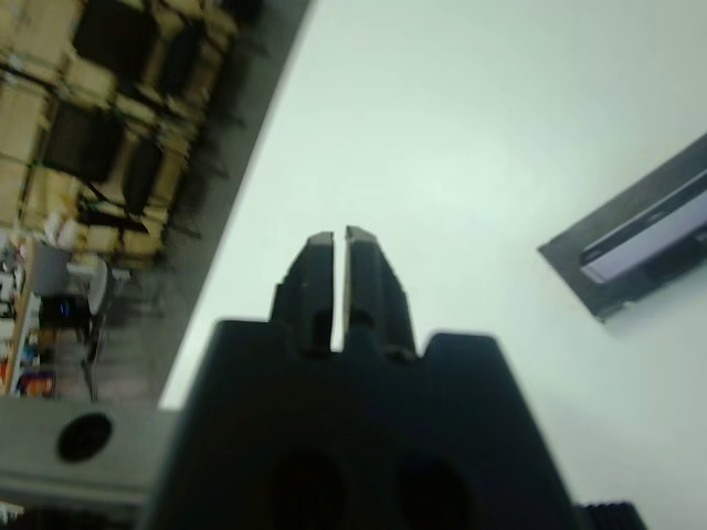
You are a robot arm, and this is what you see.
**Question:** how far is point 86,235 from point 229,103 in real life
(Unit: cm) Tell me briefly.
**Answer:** Measured point to point, point 229,103 and point 86,235 are 126.2 cm apart.

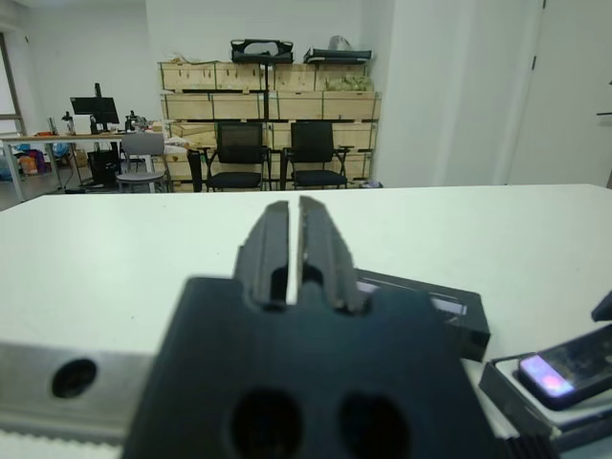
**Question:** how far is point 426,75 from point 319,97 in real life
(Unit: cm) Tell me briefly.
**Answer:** Measured point to point, point 319,97 and point 426,75 are 86.8 cm apart.

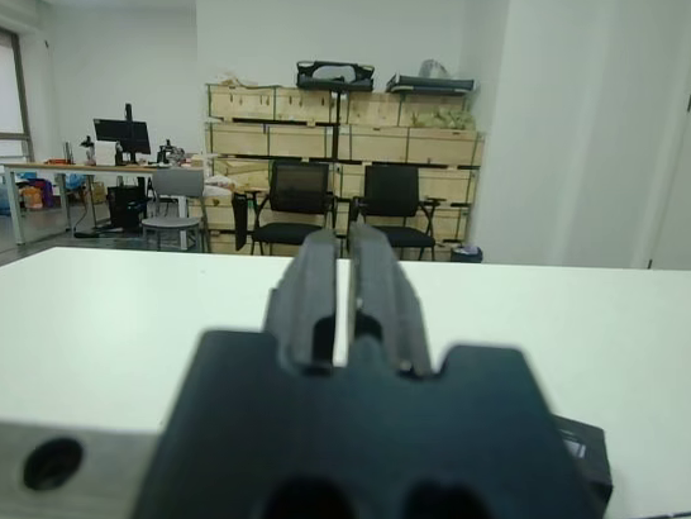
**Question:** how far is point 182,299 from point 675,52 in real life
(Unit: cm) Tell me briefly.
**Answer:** Measured point to point, point 675,52 and point 182,299 are 284.8 cm apart.

